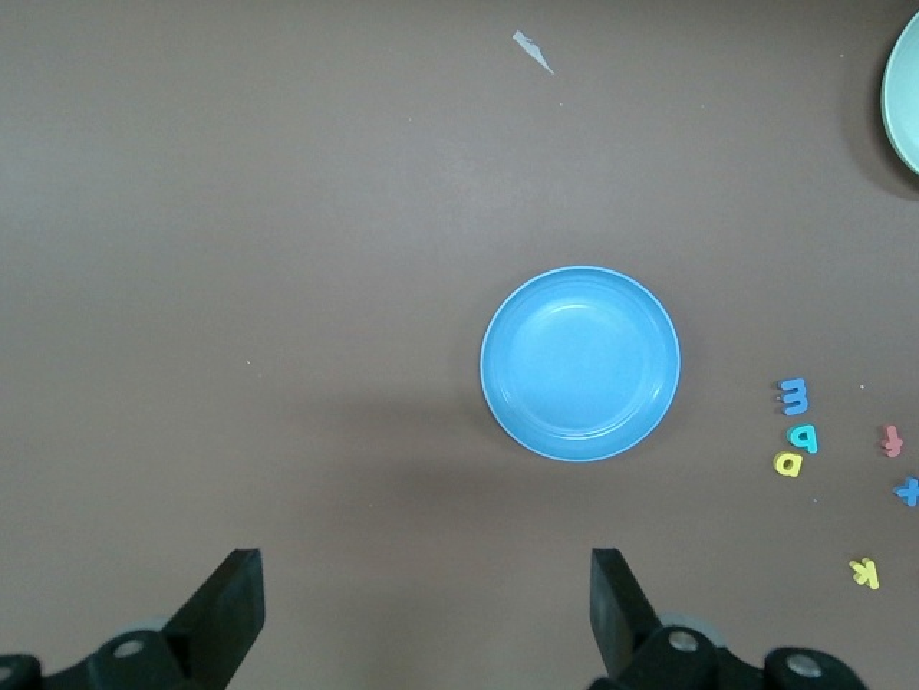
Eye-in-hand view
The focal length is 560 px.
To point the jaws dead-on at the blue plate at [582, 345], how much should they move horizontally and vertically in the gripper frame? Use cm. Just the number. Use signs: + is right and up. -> +13.0, +3.3
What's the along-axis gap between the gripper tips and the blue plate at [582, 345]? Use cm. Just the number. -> 40.5
